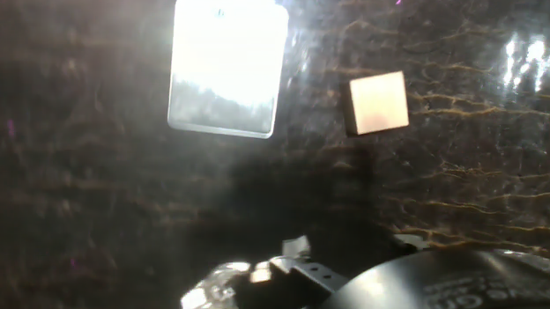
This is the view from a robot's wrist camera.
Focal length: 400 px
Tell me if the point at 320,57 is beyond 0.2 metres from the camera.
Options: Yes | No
Yes

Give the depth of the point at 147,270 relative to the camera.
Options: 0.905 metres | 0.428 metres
0.428 metres

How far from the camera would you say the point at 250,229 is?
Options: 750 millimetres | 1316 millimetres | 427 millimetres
427 millimetres

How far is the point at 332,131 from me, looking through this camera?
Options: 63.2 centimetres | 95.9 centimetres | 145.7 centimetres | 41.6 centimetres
41.6 centimetres

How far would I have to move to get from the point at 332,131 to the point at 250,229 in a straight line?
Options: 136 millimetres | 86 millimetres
136 millimetres

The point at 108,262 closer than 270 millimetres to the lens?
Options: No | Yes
No

